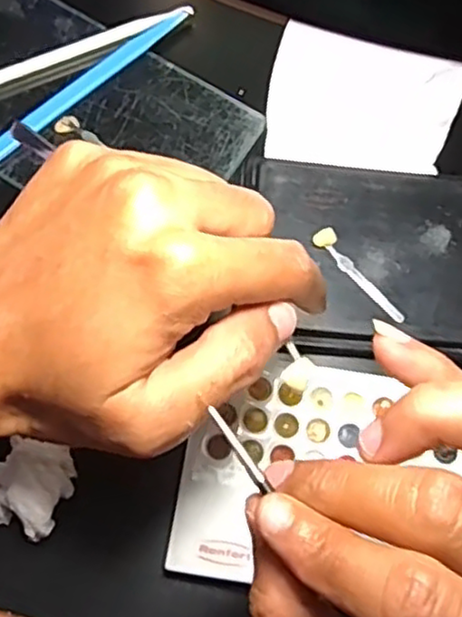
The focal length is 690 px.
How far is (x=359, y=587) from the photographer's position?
0.543 feet

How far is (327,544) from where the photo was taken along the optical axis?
17.7 centimetres

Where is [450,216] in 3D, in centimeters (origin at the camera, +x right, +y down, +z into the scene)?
(10.7, -4.5, 33.3)

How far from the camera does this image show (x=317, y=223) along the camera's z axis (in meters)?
0.327

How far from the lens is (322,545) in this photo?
177 mm

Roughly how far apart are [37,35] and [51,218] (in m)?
0.190

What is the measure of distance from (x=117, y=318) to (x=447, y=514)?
0.102 metres

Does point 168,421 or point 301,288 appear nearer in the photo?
point 168,421

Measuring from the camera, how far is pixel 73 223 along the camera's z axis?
0.213 metres

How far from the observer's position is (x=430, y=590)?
0.516 feet

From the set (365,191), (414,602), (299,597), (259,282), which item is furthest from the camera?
(365,191)

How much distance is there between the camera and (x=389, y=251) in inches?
12.79

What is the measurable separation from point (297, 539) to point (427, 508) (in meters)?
0.034

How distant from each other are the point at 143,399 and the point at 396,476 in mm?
75

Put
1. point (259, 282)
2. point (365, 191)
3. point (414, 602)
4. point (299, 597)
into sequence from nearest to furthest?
point (414, 602) < point (299, 597) < point (259, 282) < point (365, 191)

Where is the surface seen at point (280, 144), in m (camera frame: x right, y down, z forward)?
(0.025, -0.084, 0.350)

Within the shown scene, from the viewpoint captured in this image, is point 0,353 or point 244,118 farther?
point 244,118

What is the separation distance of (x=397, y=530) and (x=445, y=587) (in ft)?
0.054

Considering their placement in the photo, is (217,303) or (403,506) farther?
(217,303)

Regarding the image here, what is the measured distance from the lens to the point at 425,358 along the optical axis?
7.85 inches

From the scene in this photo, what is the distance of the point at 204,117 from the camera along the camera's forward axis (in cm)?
35.5

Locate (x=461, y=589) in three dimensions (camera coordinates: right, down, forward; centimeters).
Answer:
(5.2, 6.3, 15.9)

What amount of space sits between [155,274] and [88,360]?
3.2 centimetres
